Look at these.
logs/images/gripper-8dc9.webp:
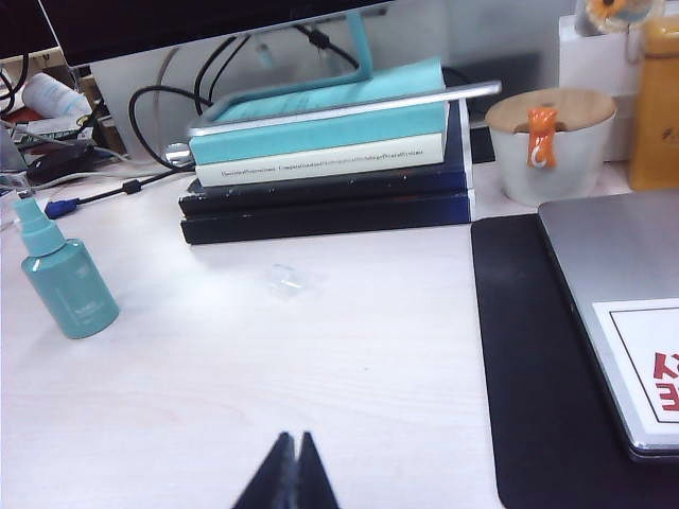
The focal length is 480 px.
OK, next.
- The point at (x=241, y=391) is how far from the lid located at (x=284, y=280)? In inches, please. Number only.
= 5
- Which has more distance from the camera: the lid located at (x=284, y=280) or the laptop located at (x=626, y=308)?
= lid
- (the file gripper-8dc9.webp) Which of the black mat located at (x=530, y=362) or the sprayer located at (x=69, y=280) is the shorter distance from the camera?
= black mat
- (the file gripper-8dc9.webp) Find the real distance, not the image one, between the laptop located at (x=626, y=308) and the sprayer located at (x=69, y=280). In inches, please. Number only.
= 15
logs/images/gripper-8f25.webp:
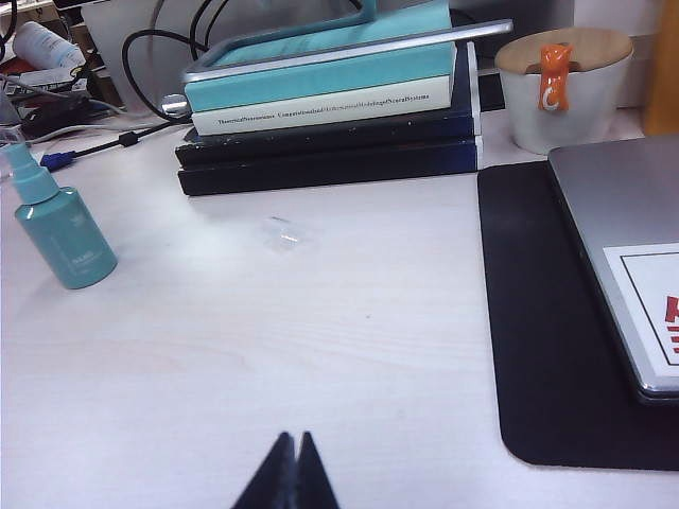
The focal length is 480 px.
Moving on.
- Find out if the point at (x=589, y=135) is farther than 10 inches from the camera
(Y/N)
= Y
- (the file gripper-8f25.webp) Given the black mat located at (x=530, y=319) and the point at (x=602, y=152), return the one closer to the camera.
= black mat located at (x=530, y=319)
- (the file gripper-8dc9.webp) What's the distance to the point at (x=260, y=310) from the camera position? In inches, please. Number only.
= 15
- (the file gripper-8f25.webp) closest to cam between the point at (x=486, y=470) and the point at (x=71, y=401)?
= point at (x=486, y=470)
